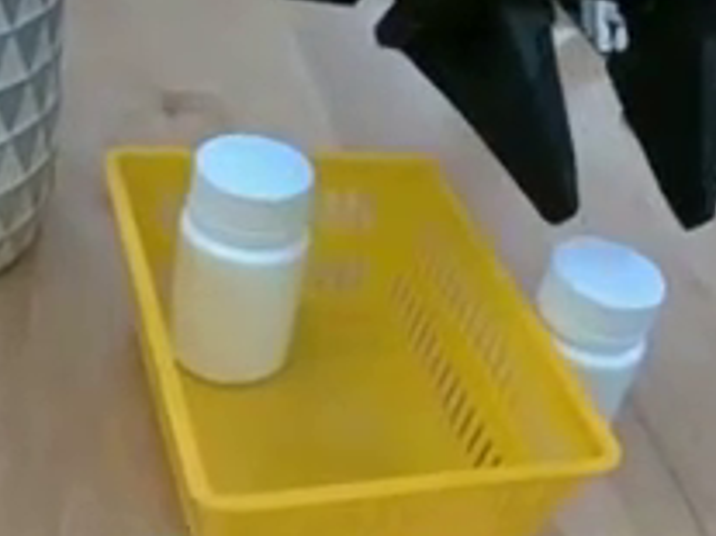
Relative to the camera, the point at (67, 461) sits at a depth of 327mm.
Between the point at (67, 461) and the point at (631, 447), the distance is 189mm.
The distance from the point at (88, 122) to the point at (492, 115) is 222mm.
